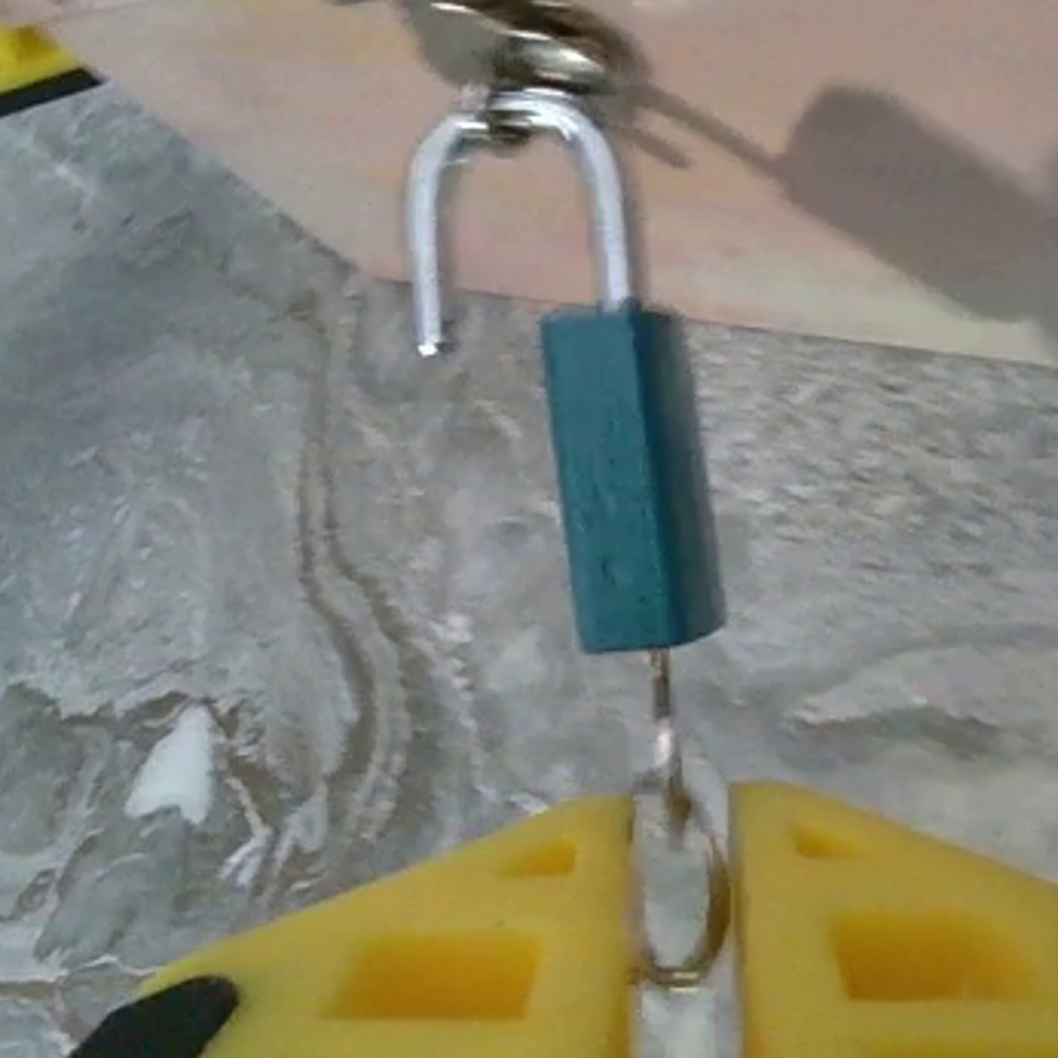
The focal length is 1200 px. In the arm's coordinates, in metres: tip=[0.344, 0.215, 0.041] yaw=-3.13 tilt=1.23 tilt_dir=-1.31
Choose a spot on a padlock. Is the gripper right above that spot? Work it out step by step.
Padlock: at (622, 475)
Spot straight below the gripper: (833, 918)
Offset right in the image ~ 0.014 m (measured in the arm's xy plane; from this camera angle, the point appears left of the landing spot)
Offset up in the image ~ 0.014 m
Image right, in the arm's axes = (cos(yaw), sin(yaw)) = (cos(-3.13), sin(-3.13)) = (-1.000, -0.012)
Image up, in the arm's axes = (-sin(yaw), cos(yaw)) = (0.012, -1.000)
Move = offset right * image right + offset up * image up = 0.014 * (-1.000, -0.012) + 0.014 * (0.012, -1.000) = (-0.014, -0.014) m
Target = tip + move = (0.344, 0.215) + (-0.014, -0.014) = (0.330, 0.201) m
Length of the move = sqrt((-0.014)**2 + (-0.014)**2) = 0.01980 m
Lined up (within 0.02 m)? 0.01980 < 0.02, so yes
